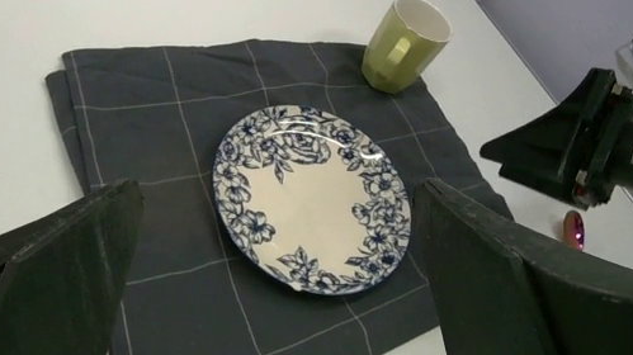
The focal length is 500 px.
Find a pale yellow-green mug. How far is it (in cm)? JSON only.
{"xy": [412, 33], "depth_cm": 57.1}
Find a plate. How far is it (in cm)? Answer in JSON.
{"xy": [311, 198], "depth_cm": 50.9}
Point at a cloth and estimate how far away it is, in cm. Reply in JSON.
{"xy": [215, 340], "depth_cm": 39.2}
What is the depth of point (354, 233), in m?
0.501
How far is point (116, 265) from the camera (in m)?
0.130
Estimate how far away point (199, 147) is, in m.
0.495
